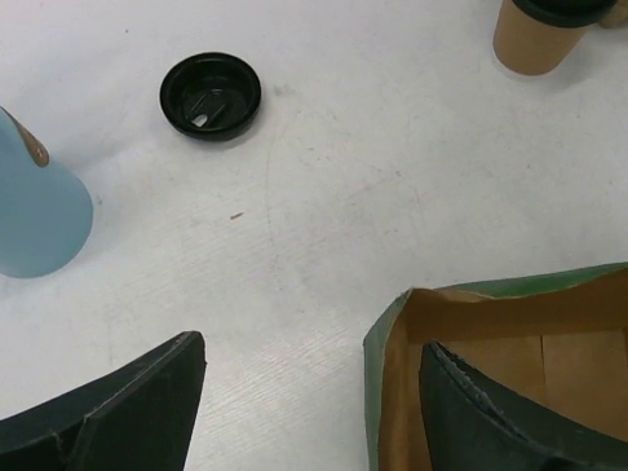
1. If the camera pans left, will the black lid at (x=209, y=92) drift toward the middle of the frame?
yes
2. If a reach ended at the cup instead of the black lid, which way must the arm go to fix it, right or left?
right
3. Does a rightward nudge carry the cup toward the centre or away from the centre of the image?
toward the centre
